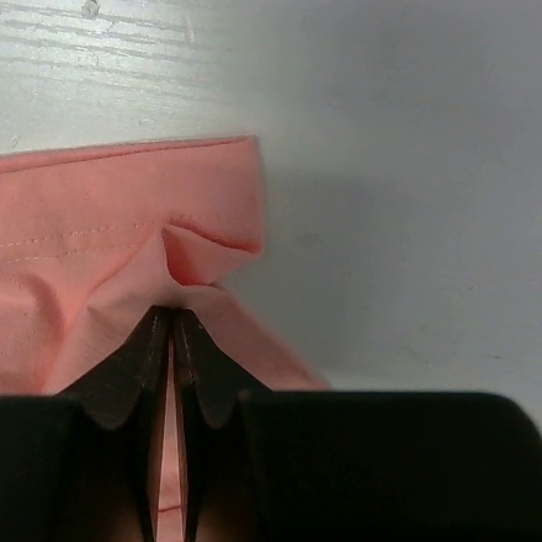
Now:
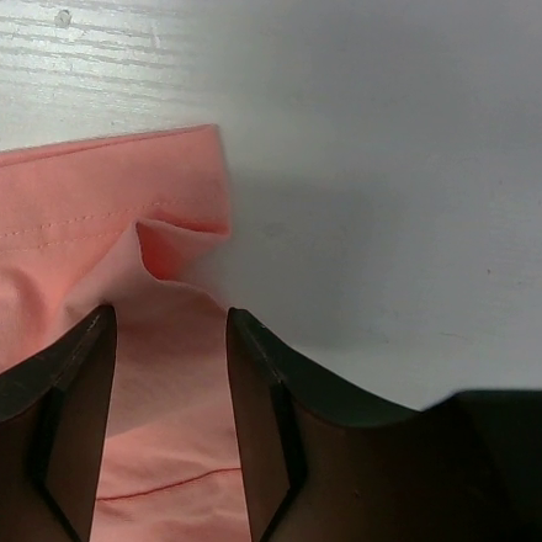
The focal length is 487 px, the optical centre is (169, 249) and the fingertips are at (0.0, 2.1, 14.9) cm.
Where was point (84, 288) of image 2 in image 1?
[105, 297]
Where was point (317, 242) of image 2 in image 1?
[353, 256]
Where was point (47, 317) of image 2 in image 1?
[65, 326]
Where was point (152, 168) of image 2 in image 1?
[183, 178]
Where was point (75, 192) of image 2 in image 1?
[100, 200]
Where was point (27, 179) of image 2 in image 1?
[50, 183]
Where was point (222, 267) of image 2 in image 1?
[252, 285]
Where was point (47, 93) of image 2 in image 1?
[71, 88]
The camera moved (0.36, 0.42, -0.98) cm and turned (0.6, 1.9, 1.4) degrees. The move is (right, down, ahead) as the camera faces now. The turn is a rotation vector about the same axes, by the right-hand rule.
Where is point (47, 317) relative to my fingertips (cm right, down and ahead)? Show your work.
Match in image 1: (65, 326)
Lens distortion: small
With the camera's turn undone = (65, 326) rotated by (-0.6, -1.9, -1.4) degrees = (50, 335)
Disparity in y = 335 − 317 = 18 px
Pixels from centre = 335 − 249 = 86 px
Depth = (focal length × move down − pixels from centre × move ahead) ÷ disparity = (487 × 0.42 − 86 × (-0.98)) ÷ 18 = (204.54 − (-84.28)) ÷ 18 = 288.82 ÷ 18 = 16.0 cm
Right of the camera = (x − centre x) × depth ÷ focal length = (47 − 169) × 16.0 ÷ 487 = -4.0 cm
Down from the camera = (y − centre y) × depth ÷ focal length = (317 − 249) × 16.0 ÷ 487 = 2.2 cm
From the fingertips = (right, down, depth) − fingertips = (-4.0, 2.2, 16.0) − (0.0, 2.1, 14.9) = (-4.0, 0.1, 1.1) cm
Between the fingers? maybe
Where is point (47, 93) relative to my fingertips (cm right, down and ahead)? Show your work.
Match in image 1: (71, 88)
Lens distortion: small
With the camera's turn undone = (71, 88) rotated by (-0.6, -1.9, -1.4) degrees = (51, 95)
Disparity in x = 51 − 47 = 4 px, too small to triangulate
Depth by eye ≈ 13.9 cm
Right of the camera = (x − centre x) × depth ÷ focal length = (47 − 169) × 13.9 ÷ 487 = -3.5 cm
Down from the camera = (y − centre y) × depth ÷ focal length = (93 − 249) × 13.9 ÷ 487 = -4.5 cm
From the fingertips = (right, down, depth) − fingertips = (-3.5, -4.5, 13.9) − (0.0, 2.1, 14.9) = (-3.5, -6.6, -1.0) cm
Between the fingers? no
